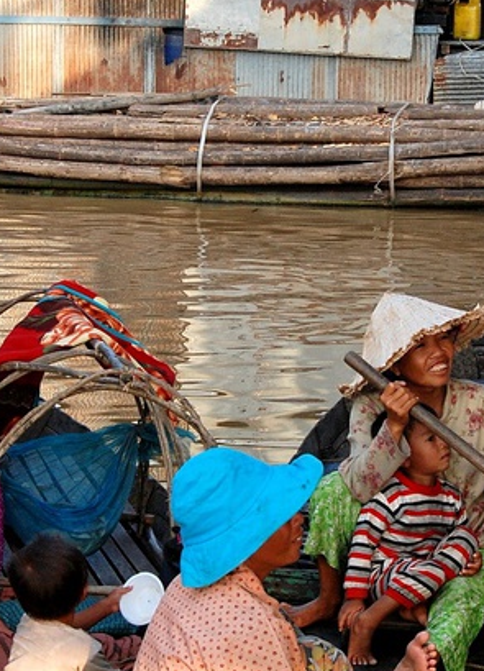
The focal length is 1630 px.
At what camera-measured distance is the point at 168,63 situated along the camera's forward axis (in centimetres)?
1632

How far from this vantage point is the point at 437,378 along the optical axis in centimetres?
511

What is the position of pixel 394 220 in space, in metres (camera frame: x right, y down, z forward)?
(1.37, -1.03, 14.62)

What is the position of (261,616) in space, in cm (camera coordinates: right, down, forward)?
(4, 61, 352)

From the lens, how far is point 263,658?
3478 mm

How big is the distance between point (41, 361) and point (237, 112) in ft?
34.0

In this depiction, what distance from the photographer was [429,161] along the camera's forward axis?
14.6m

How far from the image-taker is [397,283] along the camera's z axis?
1199 cm

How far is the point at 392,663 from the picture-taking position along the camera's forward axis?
502 cm

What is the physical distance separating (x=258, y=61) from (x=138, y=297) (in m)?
5.17

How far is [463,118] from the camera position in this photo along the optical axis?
48.0ft

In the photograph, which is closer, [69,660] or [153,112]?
[69,660]

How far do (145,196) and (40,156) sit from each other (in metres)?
1.07

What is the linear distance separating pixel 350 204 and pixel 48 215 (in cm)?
277

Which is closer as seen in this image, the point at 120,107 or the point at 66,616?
the point at 66,616

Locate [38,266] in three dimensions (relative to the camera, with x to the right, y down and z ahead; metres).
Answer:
(-1.54, -0.52, 12.41)

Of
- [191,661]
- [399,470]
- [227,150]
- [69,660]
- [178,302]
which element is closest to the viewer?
[191,661]

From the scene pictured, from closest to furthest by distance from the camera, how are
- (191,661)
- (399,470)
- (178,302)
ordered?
(191,661), (399,470), (178,302)

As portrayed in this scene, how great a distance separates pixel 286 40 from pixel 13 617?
11.3m

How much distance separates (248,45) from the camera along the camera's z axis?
52.3 feet

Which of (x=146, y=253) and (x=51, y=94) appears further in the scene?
(x=51, y=94)

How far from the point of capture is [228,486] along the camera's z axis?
345 centimetres

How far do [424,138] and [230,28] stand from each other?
2.52m
